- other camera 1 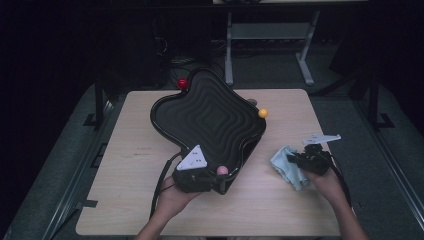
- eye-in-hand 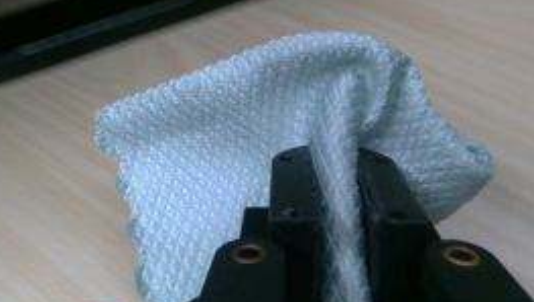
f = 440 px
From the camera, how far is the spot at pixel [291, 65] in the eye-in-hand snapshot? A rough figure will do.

101 mm

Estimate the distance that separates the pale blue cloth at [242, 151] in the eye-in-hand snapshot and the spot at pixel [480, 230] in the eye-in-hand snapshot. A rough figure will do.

85 mm

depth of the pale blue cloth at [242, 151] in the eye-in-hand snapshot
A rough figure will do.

111 mm

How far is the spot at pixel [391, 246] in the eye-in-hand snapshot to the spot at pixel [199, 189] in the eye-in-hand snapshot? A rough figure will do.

53 mm

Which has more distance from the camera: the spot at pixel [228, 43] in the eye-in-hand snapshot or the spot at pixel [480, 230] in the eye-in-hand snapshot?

the spot at pixel [228, 43] in the eye-in-hand snapshot

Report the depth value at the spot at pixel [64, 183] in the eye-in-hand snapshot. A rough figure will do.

169 mm

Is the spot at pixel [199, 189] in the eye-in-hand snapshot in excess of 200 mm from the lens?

no

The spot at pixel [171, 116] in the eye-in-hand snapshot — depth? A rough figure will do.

113 mm

